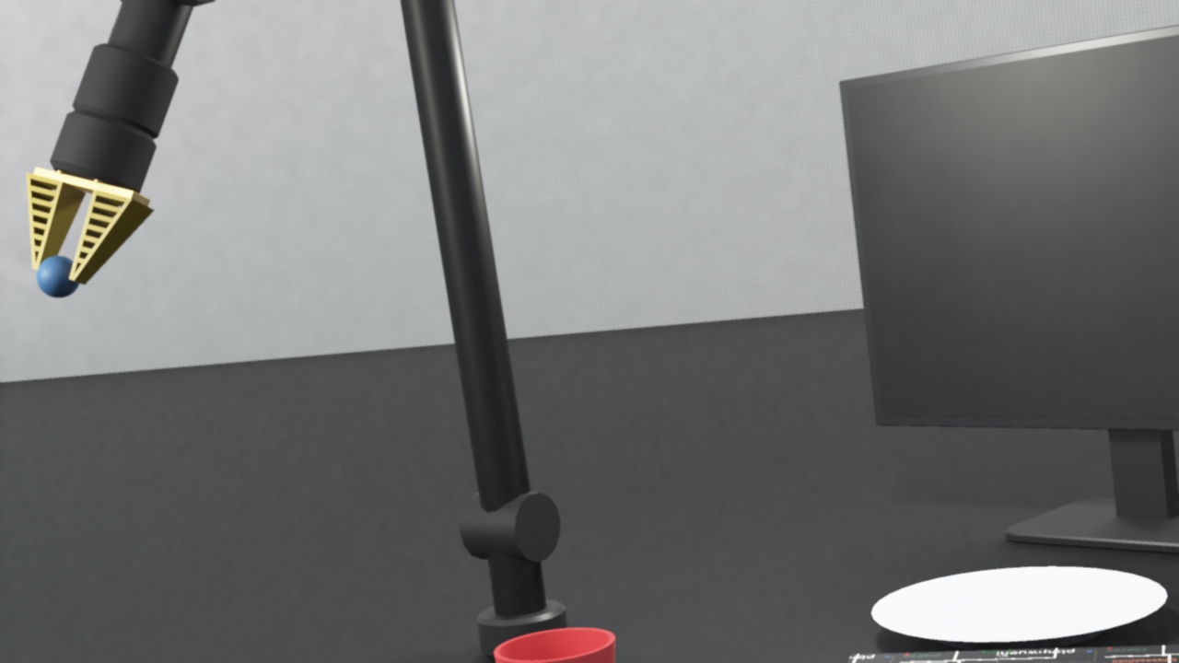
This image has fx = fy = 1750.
1. At what distance from the camera does the spot at pixel (857, 330) appear?
approx. 13.5 ft
2. What's the camera depth reading for the spot at pixel (559, 638)?
approx. 3.9 ft
3. Identify the one closer to the camera: the ball located at (56, 277) or the plate located at (1019, 607).
the ball
